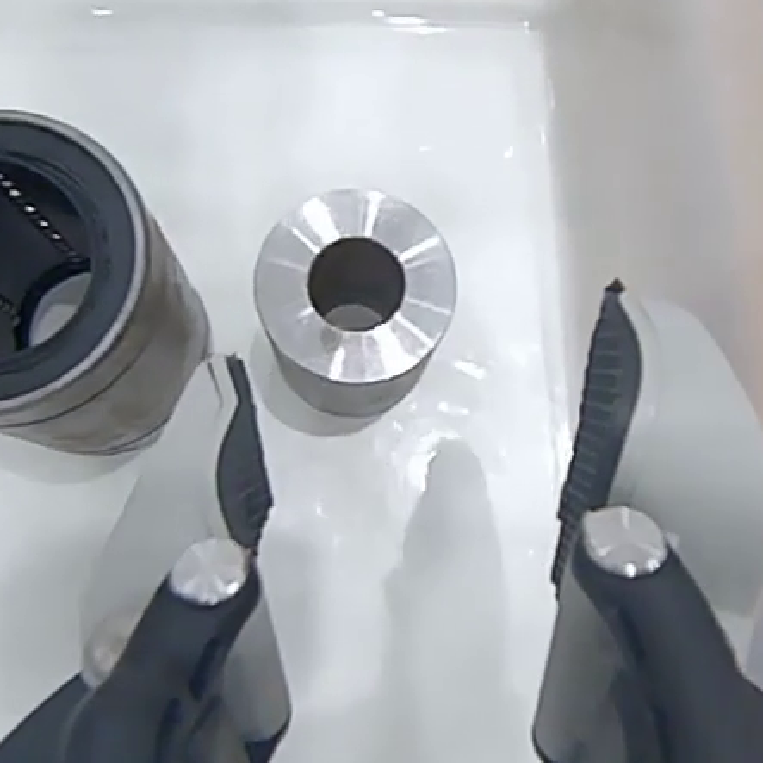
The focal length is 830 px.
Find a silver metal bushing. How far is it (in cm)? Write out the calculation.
Position in the image: (355, 290)
Opposite edges: (263, 247), (433, 349)
Apparent span = √((433 - 263)² + (349 - 247)²) = 198 px
Physical span ≈ 3.8 cm
Distance = focal length · physical span / apparent span = 830 · 3.8 / 198 = 15.9 cm
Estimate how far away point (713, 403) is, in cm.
10.2
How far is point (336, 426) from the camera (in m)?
0.202
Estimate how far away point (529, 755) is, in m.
0.193
